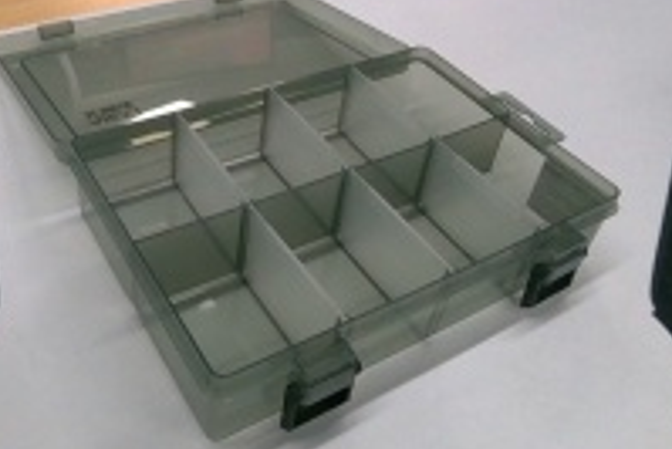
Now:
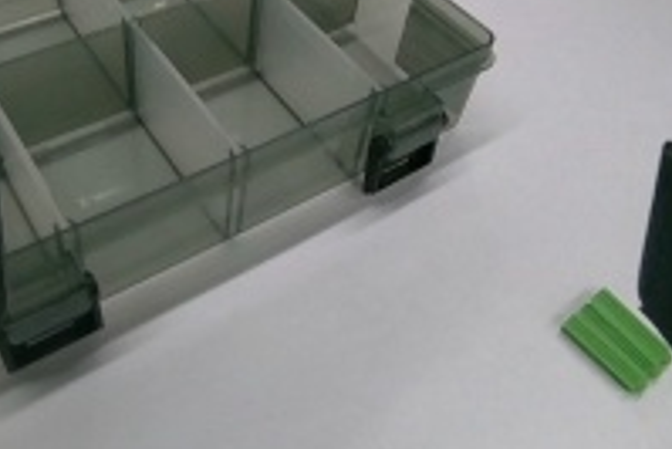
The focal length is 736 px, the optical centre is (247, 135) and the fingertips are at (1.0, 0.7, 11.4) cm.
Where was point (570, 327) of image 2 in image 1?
out of view
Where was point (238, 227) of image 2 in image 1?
[432, 330]
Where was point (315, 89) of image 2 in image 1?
[477, 225]
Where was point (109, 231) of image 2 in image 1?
[368, 325]
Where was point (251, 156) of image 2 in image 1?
[460, 275]
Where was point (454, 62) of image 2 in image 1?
[590, 209]
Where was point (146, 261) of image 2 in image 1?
[379, 351]
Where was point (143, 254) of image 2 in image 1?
[368, 347]
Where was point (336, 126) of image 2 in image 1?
[514, 255]
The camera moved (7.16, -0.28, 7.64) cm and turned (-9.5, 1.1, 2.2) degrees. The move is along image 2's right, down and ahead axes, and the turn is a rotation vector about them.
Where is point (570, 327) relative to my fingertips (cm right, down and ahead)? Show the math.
Same point in image 1: out of view, so can't triangulate
Depth ~ 20.9 cm
Right of the camera = (x - centre x) * depth / focal length = (570 - 247) * 20.9 / 736 = 9.2 cm
Down from the camera = (y - centre y) * depth / focal length = (327 - 135) * 20.9 / 736 = 5.5 cm
Offset = (right, down, depth) - fingertips = (9.2, 5.5, 20.9) - (1.0, 0.7, 11.4) = (8.2, 4.8, 9.5) cm
Between the fingers? no
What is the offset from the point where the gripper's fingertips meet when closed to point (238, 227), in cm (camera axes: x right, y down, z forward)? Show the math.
Same point in image 1: (432, 330)
Lens distortion: small
Without the rotation = (432, 330) rotated by (9.5, -1.1, -2.2) degrees = (417, 197)
Disparity in x = 417 - 238 = 179 px
Pixels from centre = 417 - 247 = 170 px
Depth = (focal length * move right - pixels from centre * move ahead) / disparity = (736 * 7.16 - 170 * 7.64) / 179 = (5269.76 - 1298.8) / 179 = 3970.96 / 179 = 22.2 cm
Right of the camera = (x - centre x) * depth / focal length = (238 - 247) * 22.2 / 736 = -0.3 cm
Down from the camera = (y - centre y) * depth / focal length = (227 - 135) * 22.2 / 736 = 2.8 cm
Offset = (right, down, depth) - fingertips = (-0.3, 2.8, 22.2) - (1.0, 0.7, 11.4) = (-1.3, 2.1, 10.8) cm
Between the fingers? no
